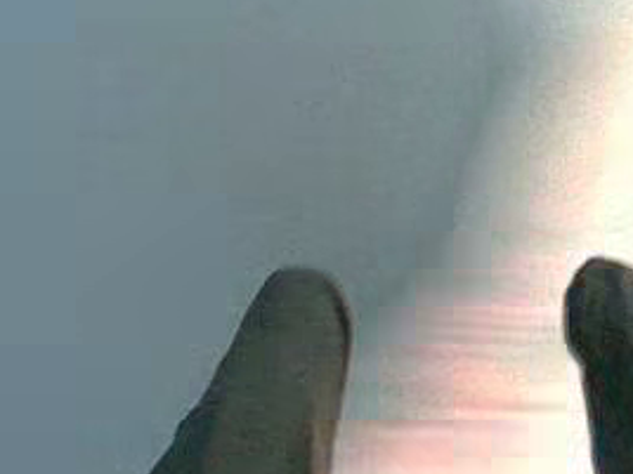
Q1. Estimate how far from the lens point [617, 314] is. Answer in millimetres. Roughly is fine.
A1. 88 millimetres.

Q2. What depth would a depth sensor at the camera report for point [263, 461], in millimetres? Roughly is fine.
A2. 74 millimetres.

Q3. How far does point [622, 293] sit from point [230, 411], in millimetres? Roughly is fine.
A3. 39 millimetres.

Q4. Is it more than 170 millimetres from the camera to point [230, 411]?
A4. No.

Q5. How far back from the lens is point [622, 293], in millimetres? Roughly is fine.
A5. 90 millimetres.

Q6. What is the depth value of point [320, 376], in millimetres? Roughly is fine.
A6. 85 millimetres.

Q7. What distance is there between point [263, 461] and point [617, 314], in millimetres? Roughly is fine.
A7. 36 millimetres.

